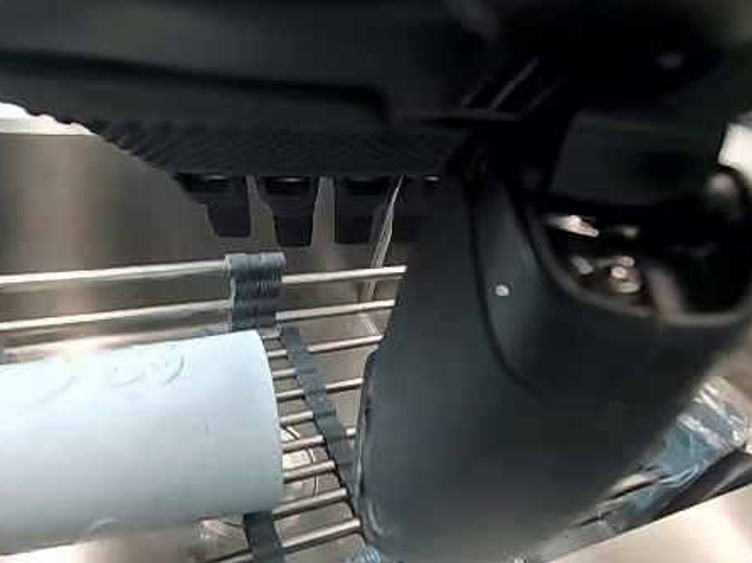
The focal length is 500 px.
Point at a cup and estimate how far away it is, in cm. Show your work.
Position in the image: (106, 444)
Opposite edges: (96, 352), (126, 533)
Size in pixels = sqrt((126 - 96)^2 + (533 - 352)^2) = 183 px
Physical size ≈ 7.2 cm
Distance = focal length * physical size / size in pixels = 500 * 7.2 / 183 = 19.7 cm
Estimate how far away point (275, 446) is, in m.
0.198
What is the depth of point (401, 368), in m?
0.074
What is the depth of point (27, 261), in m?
0.381
